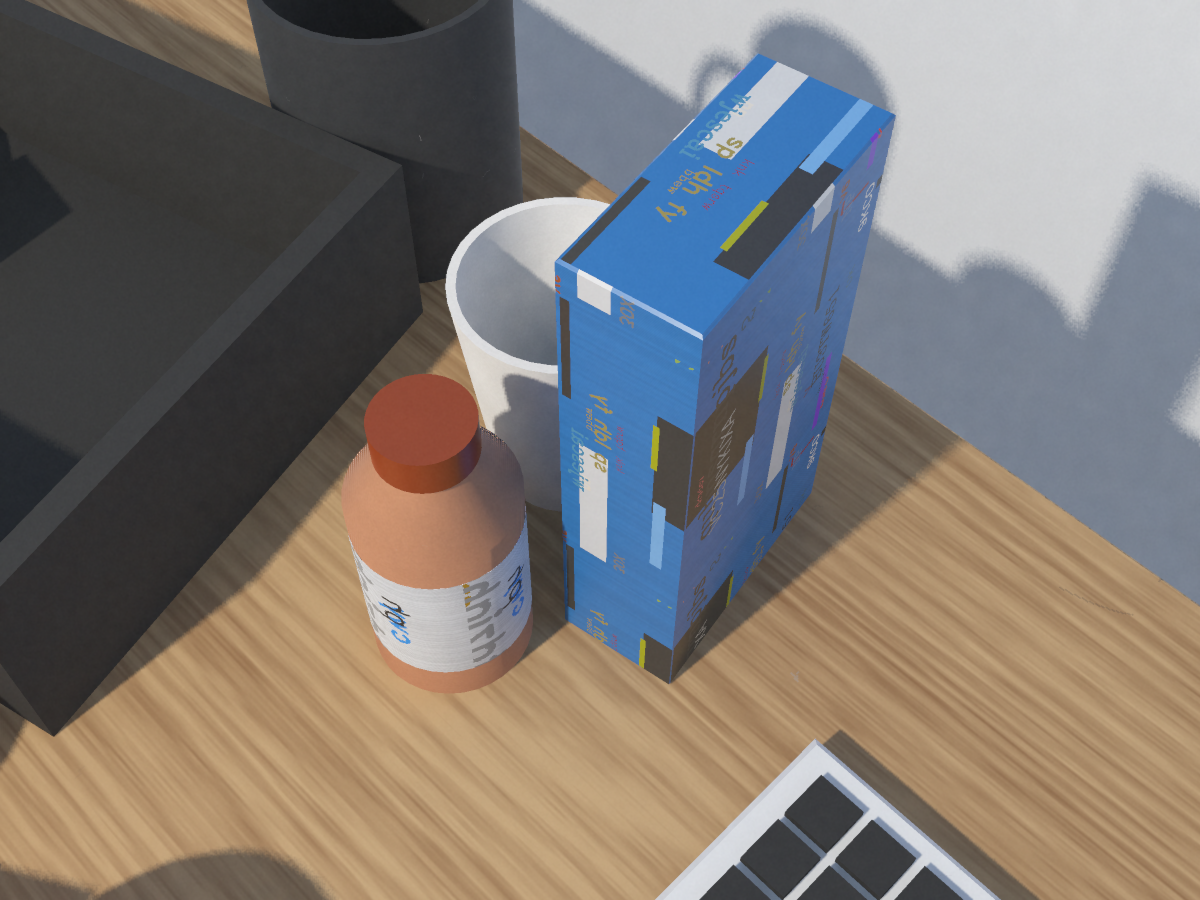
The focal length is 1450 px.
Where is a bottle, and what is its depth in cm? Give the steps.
Pixel: (439, 537)
Edge pixels: (353, 553), (525, 513)
Size in the image = √((525 − 353)² + (553 − 513)²) = 177 px
Physical size ≈ 4.9 cm
Distance = focal length × physical size / size in the image = 1450 × 4.9 / 177 = 40.1 cm
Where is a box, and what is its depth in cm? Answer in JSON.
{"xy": [708, 354], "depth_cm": 32.6}
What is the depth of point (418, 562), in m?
0.392
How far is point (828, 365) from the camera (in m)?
0.429
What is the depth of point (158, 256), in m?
0.557
